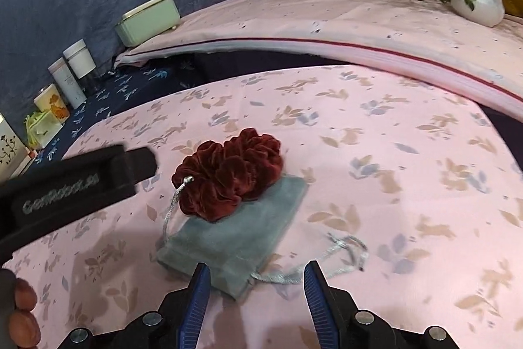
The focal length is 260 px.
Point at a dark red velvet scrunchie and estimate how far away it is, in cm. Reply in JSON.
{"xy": [230, 173], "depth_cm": 17.0}
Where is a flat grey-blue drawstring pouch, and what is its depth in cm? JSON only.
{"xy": [238, 234], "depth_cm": 16.4}
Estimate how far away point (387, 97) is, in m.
0.225
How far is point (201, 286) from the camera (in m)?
0.102
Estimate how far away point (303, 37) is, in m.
0.300
